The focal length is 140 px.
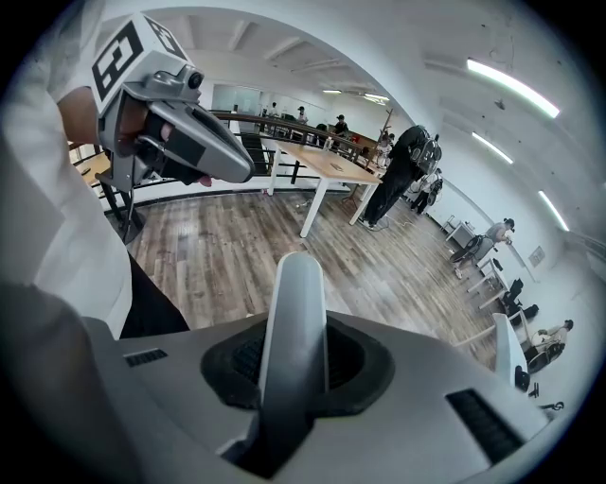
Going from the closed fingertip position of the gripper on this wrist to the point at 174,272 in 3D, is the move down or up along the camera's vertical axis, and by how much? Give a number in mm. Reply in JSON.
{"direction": "down", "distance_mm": 206}

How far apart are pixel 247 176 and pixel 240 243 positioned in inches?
50.63

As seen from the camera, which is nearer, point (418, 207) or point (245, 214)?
point (245, 214)

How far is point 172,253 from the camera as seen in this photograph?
1.00 metres

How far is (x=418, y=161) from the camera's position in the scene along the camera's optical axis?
125.0cm

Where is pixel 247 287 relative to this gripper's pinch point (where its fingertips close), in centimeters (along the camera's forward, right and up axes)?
(92.2, -39.8, -31.2)

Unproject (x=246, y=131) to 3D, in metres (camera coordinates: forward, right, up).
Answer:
(6.260, -2.850, 5.731)

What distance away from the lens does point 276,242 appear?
1432mm

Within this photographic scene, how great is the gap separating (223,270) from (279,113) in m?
6.67

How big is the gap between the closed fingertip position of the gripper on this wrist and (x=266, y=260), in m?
1.19

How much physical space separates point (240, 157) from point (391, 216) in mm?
3423

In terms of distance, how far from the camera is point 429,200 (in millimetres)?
3469

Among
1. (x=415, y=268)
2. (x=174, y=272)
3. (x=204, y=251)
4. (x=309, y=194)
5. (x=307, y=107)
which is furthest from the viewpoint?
(x=307, y=107)

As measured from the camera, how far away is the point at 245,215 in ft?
5.21

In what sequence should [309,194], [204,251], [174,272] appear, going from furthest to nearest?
[309,194] > [204,251] > [174,272]

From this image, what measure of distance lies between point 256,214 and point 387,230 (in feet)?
7.15

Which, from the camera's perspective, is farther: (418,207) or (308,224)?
(418,207)

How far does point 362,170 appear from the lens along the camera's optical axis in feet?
5.25

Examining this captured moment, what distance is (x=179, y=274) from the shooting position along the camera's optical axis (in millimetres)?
912

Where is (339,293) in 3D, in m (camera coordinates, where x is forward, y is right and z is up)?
(1.207, 0.344, -0.476)

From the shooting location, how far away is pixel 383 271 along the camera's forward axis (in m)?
1.55

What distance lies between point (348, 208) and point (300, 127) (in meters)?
1.52

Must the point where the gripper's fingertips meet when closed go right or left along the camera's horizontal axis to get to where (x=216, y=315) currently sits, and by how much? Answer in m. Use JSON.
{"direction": "left", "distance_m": 0.561}

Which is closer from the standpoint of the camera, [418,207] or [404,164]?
[404,164]

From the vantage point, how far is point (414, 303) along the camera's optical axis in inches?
51.94

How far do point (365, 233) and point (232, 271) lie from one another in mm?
1808

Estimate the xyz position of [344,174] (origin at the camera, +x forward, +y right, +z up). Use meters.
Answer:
(1.188, 0.388, 0.588)
